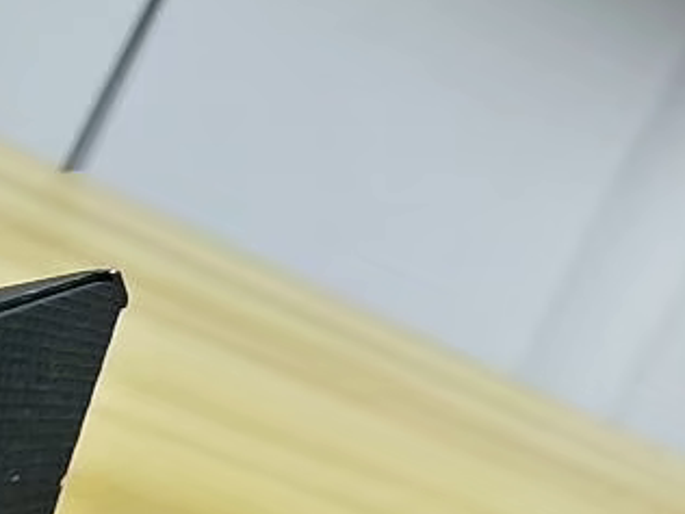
> So is pixel (517,94) further from the camera than 0.7m, would you say?
yes
> How much farther off is pixel (653,63) than pixel (98,263)?
1.01m
> Quick one: depth of pixel (629,109)?
1.60m
> I'd like the distance from the camera to pixel (139,460).
0.32m
> How far would I have to move to get from pixel (629,109) to pixel (517,94) in a straight line?
0.31m
> Give the depth of pixel (545,146) relative to the camera.
1.61m
> Pixel (495,20) is how far from the camera?
1.53m
